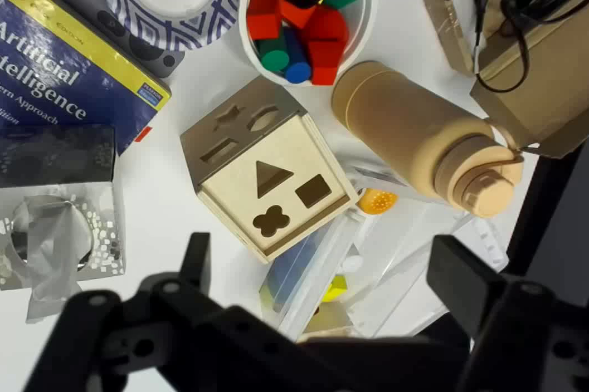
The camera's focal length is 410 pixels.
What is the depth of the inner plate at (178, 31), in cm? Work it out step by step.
True size ≈ 11.1 cm
Edges: (123, 25), (232, 25)
Apparent size = 232 − 123 = 109 px
Distance from the camera = focal length × true size ÷ apparent size = 410 × 11.1 ÷ 109 = 41.8 cm
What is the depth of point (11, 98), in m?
0.417
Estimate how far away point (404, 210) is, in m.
0.715
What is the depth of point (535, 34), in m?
0.554
